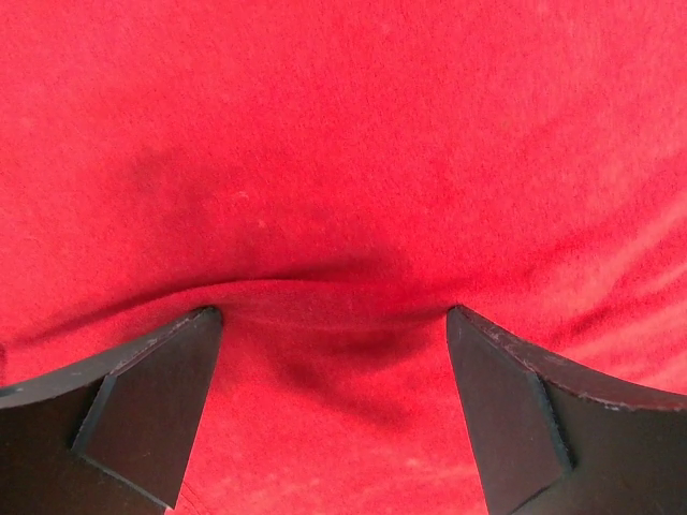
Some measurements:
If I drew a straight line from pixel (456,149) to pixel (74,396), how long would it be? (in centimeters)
11.2 centimeters.
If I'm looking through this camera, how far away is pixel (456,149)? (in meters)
0.126 meters.
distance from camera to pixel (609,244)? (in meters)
0.137 meters.
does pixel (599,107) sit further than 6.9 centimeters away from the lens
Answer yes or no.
Yes.
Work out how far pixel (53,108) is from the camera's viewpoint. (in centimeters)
11.9 centimeters.
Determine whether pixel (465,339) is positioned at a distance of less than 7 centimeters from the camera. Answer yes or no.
No.
